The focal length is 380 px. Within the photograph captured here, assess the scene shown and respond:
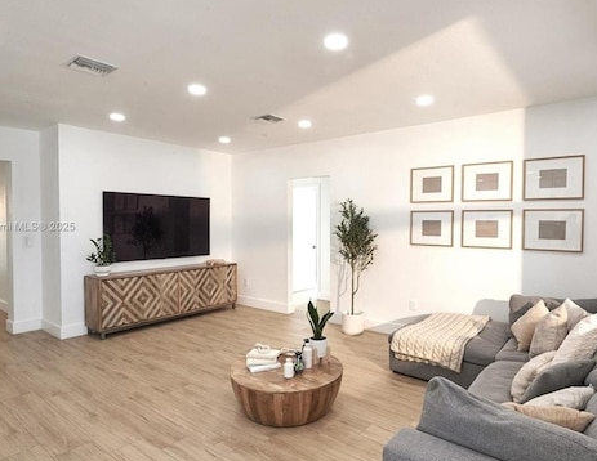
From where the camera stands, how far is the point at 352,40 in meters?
2.35

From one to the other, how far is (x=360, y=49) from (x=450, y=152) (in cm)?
221

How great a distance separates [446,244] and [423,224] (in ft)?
1.17

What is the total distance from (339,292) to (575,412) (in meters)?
3.90

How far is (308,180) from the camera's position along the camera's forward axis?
22.9ft

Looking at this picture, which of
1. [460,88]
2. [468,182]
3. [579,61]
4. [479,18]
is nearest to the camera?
[479,18]

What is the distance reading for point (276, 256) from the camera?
19.5 ft

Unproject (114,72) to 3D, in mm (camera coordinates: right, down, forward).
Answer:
(-1415, -1220, 2988)

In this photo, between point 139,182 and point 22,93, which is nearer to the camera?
point 22,93

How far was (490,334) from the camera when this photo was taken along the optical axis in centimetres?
327

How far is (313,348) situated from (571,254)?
2.64m

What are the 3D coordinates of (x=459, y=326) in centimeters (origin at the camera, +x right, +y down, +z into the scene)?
(152, 90, 348)

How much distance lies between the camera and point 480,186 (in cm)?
401

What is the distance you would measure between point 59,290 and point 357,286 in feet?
12.1

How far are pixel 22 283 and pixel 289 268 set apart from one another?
3.46m

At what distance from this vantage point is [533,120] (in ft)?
12.0

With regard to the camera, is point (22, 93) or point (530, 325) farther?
point (22, 93)

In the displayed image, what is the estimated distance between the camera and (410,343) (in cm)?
329

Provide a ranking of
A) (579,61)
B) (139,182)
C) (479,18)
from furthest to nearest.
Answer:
1. (139,182)
2. (579,61)
3. (479,18)

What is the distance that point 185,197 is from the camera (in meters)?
5.88

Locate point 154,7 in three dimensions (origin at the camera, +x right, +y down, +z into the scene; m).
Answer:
(-0.77, -1.19, 2.05)

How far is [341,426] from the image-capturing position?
8.67 feet
